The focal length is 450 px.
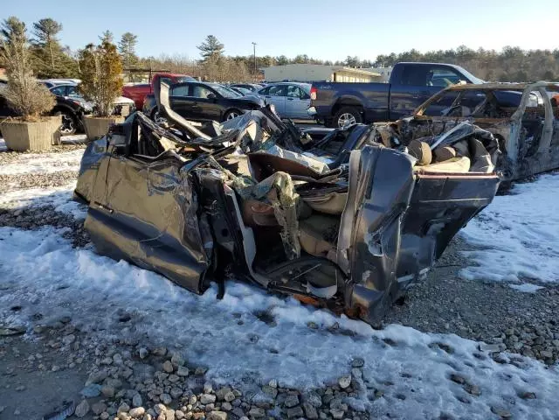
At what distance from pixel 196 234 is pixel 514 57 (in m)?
74.3

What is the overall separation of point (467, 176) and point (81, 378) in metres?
2.56

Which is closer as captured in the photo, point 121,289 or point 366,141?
point 121,289

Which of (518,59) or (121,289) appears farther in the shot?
(518,59)

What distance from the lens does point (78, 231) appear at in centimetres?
479

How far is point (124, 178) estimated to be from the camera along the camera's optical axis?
382cm

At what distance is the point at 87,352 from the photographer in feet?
9.16

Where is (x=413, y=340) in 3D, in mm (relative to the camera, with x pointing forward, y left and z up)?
(2895, -865, -843)

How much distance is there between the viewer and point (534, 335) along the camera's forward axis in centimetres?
297

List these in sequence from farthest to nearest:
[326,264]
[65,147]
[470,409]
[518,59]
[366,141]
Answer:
[518,59] → [65,147] → [366,141] → [326,264] → [470,409]

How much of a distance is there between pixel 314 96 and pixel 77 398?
10880 mm

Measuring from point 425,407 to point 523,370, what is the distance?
735 millimetres

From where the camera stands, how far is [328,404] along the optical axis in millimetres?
2365

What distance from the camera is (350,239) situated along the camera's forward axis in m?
2.70

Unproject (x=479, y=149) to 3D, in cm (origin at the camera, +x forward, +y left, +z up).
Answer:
(339, -151, 46)

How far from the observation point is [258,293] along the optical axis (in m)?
3.45

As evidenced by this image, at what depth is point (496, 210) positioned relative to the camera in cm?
570

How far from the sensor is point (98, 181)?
409cm

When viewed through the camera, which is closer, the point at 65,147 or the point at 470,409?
the point at 470,409

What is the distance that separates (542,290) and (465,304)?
737mm

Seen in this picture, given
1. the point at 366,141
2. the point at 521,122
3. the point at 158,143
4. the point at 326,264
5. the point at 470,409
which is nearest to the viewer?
the point at 470,409

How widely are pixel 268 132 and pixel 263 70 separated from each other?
58079mm

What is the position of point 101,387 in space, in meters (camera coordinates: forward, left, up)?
(2.46, 0.98, -0.97)
